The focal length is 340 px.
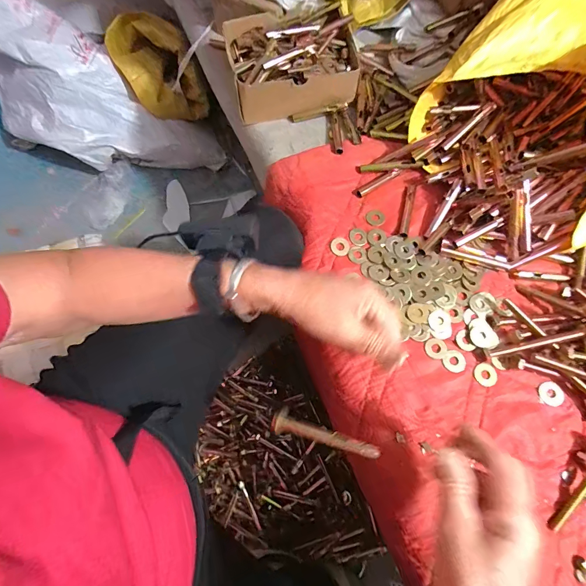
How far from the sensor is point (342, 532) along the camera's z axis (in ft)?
2.23

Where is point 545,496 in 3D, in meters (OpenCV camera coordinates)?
(0.252, 0.203, 0.335)

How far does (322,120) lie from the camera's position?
1.722 feet

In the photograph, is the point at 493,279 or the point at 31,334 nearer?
the point at 31,334

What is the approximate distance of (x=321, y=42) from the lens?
1.682 ft

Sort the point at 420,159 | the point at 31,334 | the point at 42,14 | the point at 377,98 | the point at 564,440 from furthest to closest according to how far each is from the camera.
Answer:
1. the point at 42,14
2. the point at 377,98
3. the point at 420,159
4. the point at 564,440
5. the point at 31,334

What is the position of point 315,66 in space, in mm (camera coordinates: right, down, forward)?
(34, -340, 499)

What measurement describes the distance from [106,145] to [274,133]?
1.971 ft

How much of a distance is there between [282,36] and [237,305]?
1.460 ft

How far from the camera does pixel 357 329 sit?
0.908 feet

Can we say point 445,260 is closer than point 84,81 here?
Yes

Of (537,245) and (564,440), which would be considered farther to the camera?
(537,245)

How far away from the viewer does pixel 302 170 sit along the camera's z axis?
18.97 inches

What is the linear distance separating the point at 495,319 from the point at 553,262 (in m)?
0.12

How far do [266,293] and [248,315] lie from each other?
56 mm

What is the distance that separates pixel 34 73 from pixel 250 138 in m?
0.67

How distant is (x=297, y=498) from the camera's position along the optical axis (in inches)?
25.06

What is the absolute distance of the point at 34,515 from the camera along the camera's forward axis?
21.2 cm

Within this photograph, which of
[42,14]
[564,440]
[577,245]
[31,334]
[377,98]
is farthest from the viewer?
[42,14]

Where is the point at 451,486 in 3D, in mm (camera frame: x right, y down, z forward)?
(117, 141, 247)

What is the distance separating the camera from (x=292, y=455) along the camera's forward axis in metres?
0.66

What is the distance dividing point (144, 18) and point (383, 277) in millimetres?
914

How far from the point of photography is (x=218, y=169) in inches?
40.53
